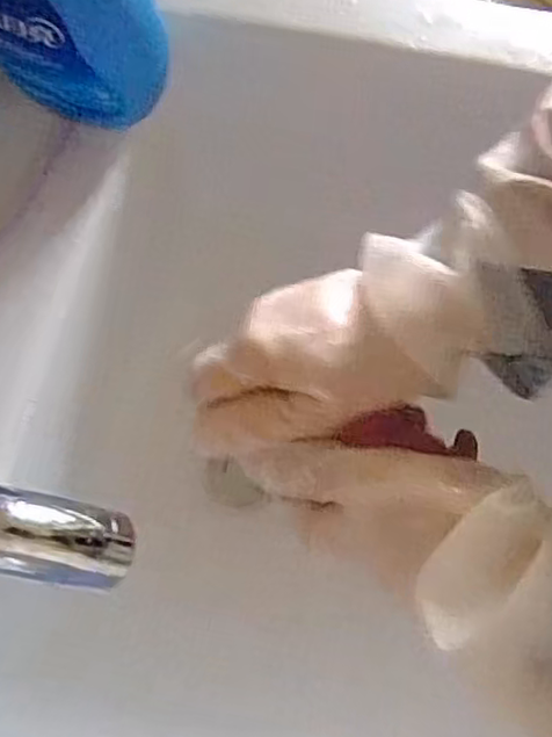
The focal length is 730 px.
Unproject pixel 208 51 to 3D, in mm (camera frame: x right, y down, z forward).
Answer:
(-44, -203, 444)

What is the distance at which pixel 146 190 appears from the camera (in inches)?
20.14

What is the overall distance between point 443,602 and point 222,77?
0.342m

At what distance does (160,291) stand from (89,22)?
0.221 metres

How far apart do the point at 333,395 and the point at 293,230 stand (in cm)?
25.5

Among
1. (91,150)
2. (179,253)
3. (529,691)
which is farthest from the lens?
(179,253)

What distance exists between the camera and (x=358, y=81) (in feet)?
1.495

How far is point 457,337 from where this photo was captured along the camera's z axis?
300 millimetres

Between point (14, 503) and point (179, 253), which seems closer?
point (14, 503)

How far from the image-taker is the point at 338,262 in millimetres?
550

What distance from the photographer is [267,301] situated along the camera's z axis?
33.8 cm

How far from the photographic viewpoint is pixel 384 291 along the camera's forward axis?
0.308m

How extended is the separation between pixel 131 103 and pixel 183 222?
0.396 feet

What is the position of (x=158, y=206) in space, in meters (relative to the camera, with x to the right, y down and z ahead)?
(-0.085, -0.118, 0.519)

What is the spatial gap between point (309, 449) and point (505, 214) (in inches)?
5.03

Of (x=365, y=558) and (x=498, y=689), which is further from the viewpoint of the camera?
(x=365, y=558)

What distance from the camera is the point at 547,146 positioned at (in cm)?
28.7

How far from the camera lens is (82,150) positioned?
0.484 m

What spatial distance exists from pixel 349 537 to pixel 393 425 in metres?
0.050

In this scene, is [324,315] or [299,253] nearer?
[324,315]

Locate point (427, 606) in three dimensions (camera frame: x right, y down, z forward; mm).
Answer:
(54, 82, 276)

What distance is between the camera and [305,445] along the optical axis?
32.1 cm

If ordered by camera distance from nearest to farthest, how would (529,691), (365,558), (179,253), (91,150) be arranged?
1. (529,691)
2. (365,558)
3. (91,150)
4. (179,253)
